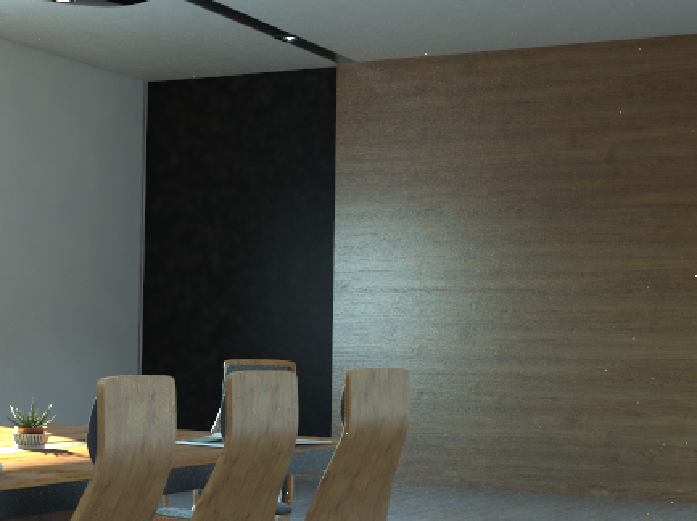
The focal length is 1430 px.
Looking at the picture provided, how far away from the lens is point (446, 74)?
12368 millimetres

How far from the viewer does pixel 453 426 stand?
12152 millimetres

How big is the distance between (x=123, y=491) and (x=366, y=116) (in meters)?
9.54

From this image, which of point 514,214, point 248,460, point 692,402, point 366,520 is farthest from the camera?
point 514,214

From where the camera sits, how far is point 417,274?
1238cm

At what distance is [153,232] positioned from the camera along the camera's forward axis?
13.7 metres

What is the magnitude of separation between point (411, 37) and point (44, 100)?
3270mm

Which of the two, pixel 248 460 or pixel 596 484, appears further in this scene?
pixel 596 484

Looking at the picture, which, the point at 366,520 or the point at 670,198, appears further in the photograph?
the point at 670,198

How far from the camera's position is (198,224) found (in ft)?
44.2

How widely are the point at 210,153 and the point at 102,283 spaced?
1601mm

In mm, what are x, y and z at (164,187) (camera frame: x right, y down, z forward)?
(-1767, -704, 13665)

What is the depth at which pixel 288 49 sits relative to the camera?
40.0ft

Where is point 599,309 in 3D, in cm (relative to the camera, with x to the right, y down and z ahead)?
(203, 40, 1167)

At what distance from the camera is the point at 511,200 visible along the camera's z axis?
1205cm

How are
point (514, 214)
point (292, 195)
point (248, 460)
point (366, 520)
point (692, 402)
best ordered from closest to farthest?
point (248, 460) < point (366, 520) < point (692, 402) < point (514, 214) < point (292, 195)

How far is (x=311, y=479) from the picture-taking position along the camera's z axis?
1251cm

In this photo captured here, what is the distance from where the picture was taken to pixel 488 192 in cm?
1214

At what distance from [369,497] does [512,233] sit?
7203 millimetres

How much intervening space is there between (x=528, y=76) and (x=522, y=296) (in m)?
1.85

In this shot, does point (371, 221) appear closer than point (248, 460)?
No

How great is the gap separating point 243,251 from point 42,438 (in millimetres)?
8029

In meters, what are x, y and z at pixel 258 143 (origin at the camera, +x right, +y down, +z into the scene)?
(-0.84, -1.08, 13.25)
